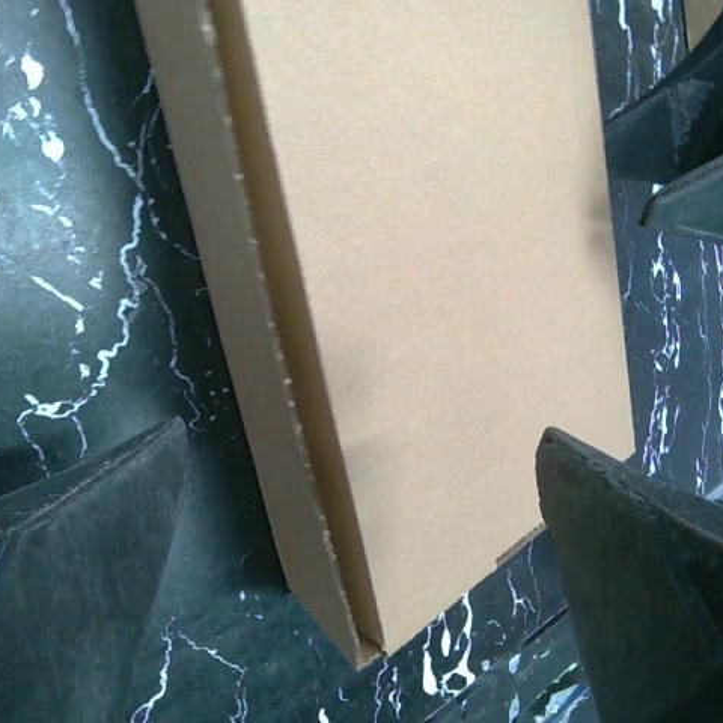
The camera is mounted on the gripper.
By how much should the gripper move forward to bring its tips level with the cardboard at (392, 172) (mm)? 85
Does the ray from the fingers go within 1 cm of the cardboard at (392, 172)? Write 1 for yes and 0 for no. 0
